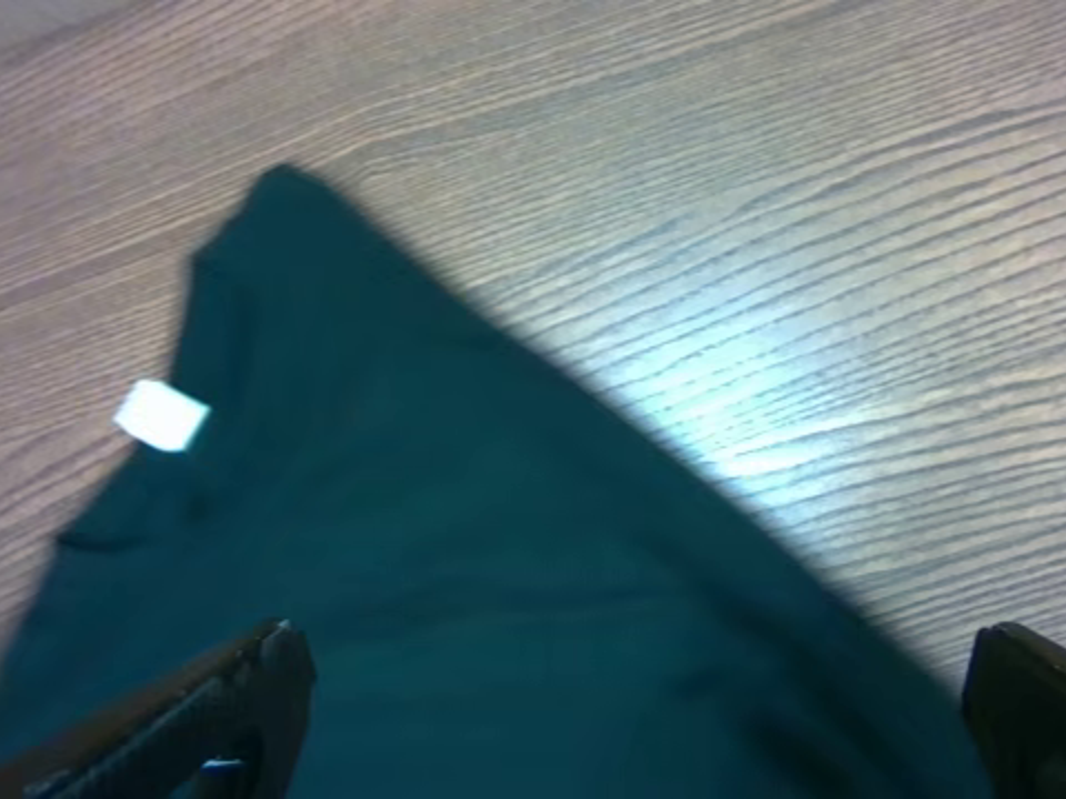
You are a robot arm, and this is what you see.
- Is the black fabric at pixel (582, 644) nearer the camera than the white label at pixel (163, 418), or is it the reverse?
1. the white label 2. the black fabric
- 2
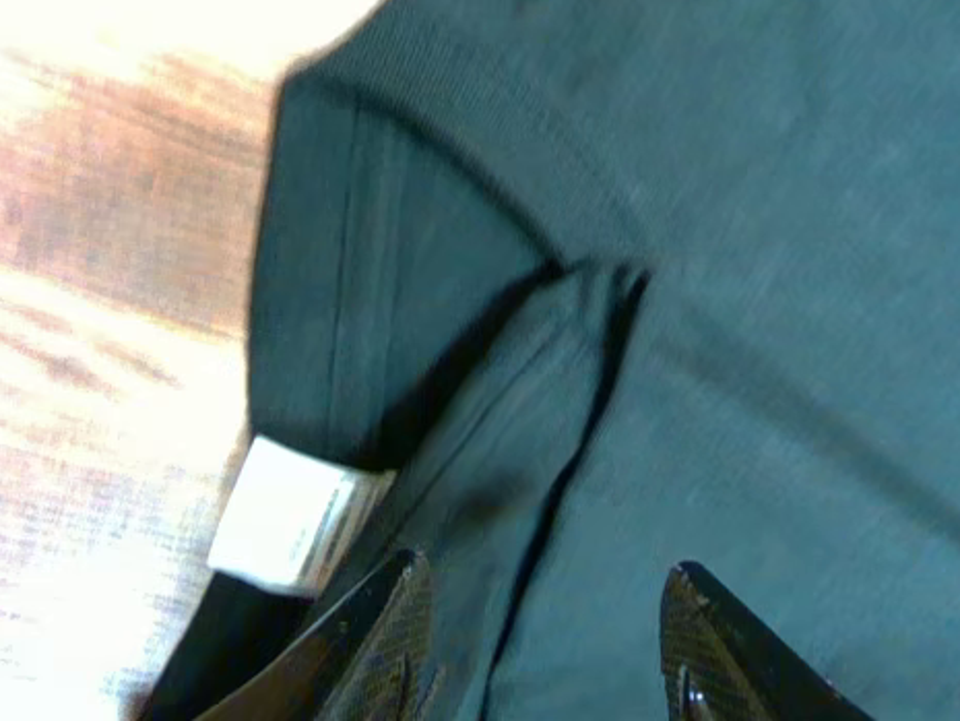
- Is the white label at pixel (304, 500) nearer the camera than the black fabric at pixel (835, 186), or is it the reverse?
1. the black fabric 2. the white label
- 2
